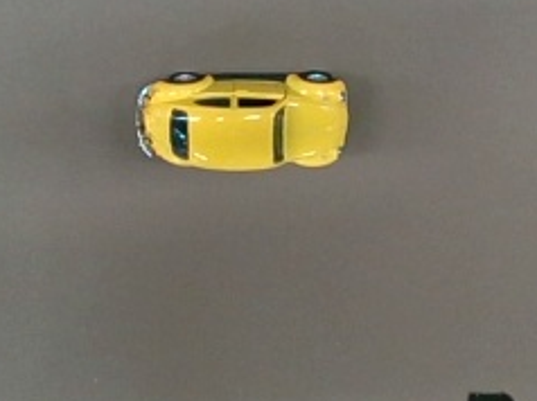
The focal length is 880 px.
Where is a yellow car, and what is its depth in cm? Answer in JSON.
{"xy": [197, 118], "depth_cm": 42.8}
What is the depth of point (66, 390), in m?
0.518
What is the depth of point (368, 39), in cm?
45.7
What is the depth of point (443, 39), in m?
0.458
